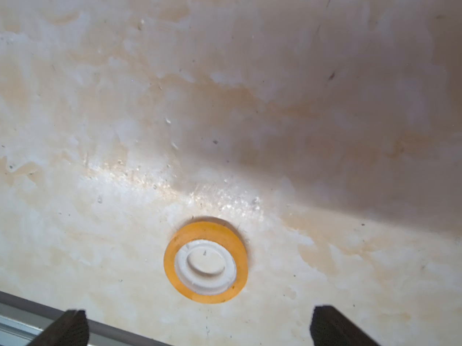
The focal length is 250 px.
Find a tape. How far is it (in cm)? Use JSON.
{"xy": [210, 279], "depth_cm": 16.9}
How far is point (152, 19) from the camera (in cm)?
12.2
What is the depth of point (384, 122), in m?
0.119
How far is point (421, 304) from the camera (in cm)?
14.8
